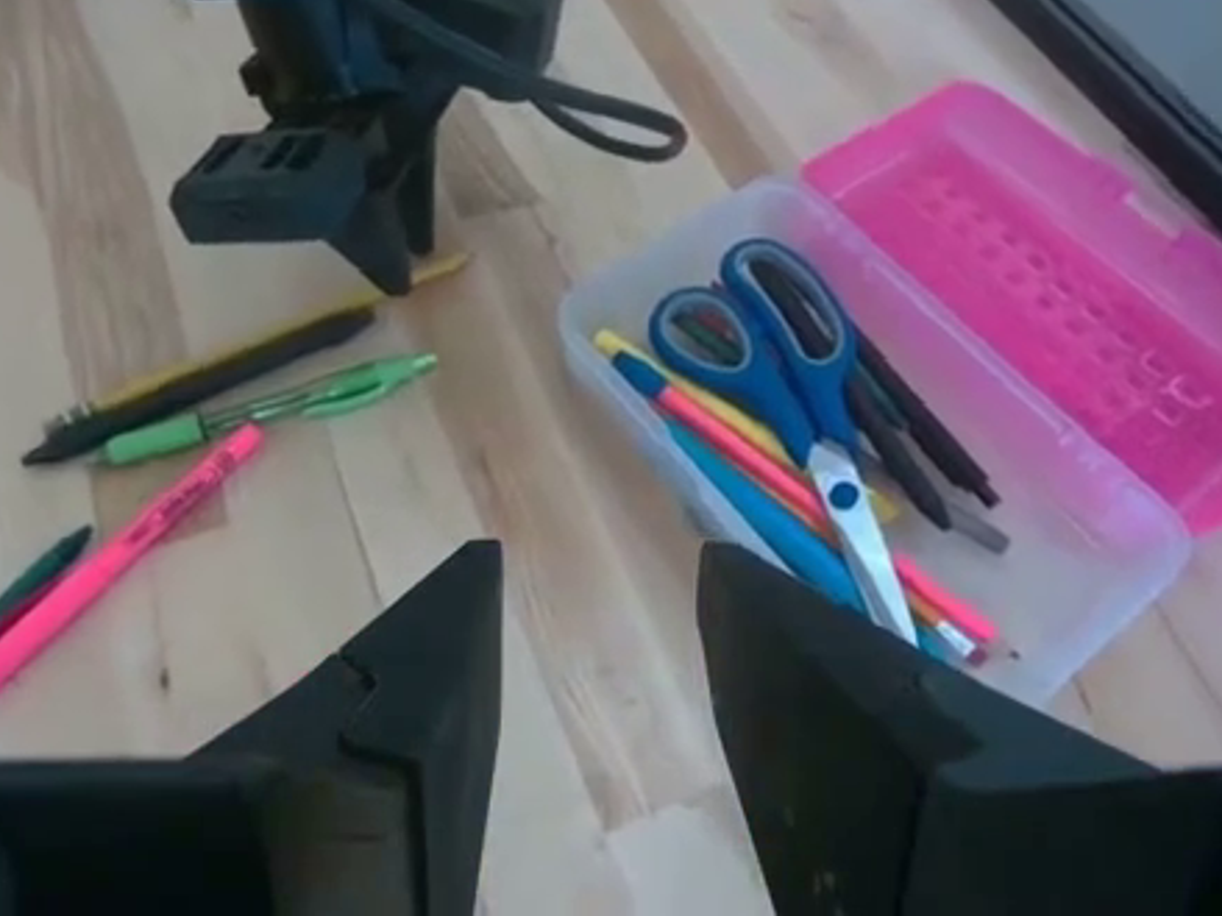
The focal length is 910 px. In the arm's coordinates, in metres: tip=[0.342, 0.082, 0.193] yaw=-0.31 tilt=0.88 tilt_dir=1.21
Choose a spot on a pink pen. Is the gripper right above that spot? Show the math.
Pink pen: pixel (115, 569)
Going straight down, the gripper lands at: (506, 802)
Gap right in the image: about -0.140 m
Gap up in the image: about 0.075 m
Image right, in the arm's axes = (cos(yaw), sin(yaw)) = (cos(-0.31), sin(-0.31)) = (0.952, -0.305)
Image up, in the arm's axes = (-sin(yaw), cos(yaw)) = (0.305, 0.952)
Move = gap right * image right + gap up * image up = -0.140 * (0.952, -0.305) + 0.075 * (0.305, 0.952) = (-0.110, 0.114) m
New position = tip + move = (0.342, 0.082) + (-0.110, 0.114) = (0.232, 0.196) m
Distance to move = sqrt((-0.110)^2 + 0.114^2) = 0.158 m
Lined up (within 0.02 m)? 0.158 >= 0.02, so no
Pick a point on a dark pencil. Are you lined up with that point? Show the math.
Dark pencil: pixel (243, 377)
Going straight down, the gripper lands at: (506, 802)
Gap right in the image: about -0.108 m
Gap up in the image: about 0.159 m
Image right, in the arm's axes = (cos(yaw), sin(yaw)) = (cos(-0.31), sin(-0.31)) = (0.952, -0.305)
Image up, in the arm's axes = (-sin(yaw), cos(yaw)) = (0.305, 0.952)
Move = gap right * image right + gap up * image up = -0.108 * (0.952, -0.305) + 0.159 * (0.305, 0.952) = (-0.054, 0.184) m
New position = tip + move = (0.342, 0.082) + (-0.054, 0.184) = (0.288, 0.266) m
Distance to move = sqrt((-0.054)^2 + 0.184^2) = 0.192 m
Lined up (within 0.02 m)? 0.192 >= 0.02, so no
